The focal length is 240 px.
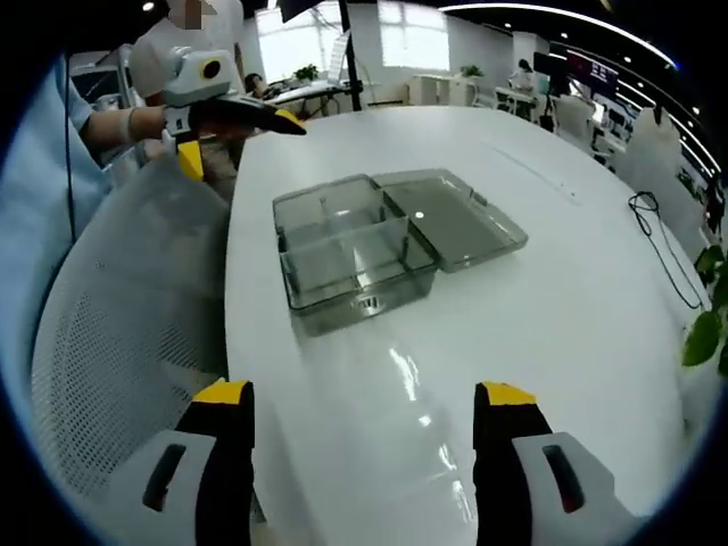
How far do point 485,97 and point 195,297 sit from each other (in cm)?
382.0

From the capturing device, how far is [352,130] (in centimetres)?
56.1

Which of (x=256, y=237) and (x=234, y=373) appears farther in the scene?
(x=256, y=237)

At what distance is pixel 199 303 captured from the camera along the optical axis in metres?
0.226

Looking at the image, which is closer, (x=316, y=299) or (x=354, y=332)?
(x=354, y=332)

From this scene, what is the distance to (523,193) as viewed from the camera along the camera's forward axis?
1.050ft

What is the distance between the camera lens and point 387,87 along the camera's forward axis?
3573 millimetres

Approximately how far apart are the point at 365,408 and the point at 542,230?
1.015 feet

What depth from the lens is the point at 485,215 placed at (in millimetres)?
245

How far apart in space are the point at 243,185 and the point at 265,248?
22.3 centimetres

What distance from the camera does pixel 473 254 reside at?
8.05 inches

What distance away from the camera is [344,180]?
268 millimetres

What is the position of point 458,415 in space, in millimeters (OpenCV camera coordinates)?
(67, 97, 144)

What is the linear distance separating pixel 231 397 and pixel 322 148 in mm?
523

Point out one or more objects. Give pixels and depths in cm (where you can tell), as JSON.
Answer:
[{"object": "box", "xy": [352, 245], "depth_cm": 20.4}, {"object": "mesh chair", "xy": [126, 341]}]

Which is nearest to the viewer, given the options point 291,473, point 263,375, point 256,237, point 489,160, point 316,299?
point 291,473

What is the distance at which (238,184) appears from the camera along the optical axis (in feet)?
1.343

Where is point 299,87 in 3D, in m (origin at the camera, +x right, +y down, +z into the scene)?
(-0.821, -2.440, 2.246)
